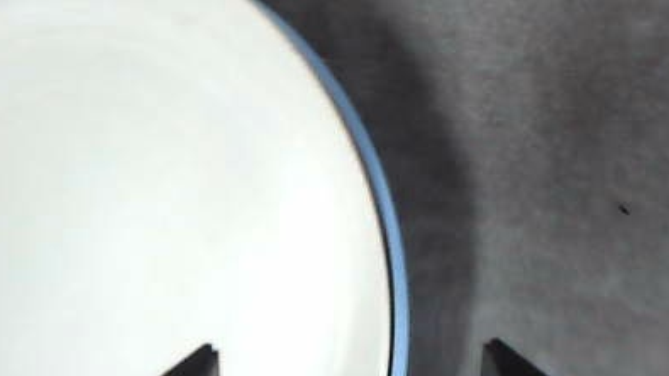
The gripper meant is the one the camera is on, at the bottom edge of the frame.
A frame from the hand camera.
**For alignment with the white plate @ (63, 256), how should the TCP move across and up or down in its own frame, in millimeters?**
87 left, then 33 down

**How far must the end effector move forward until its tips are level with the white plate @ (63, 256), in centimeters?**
10.6

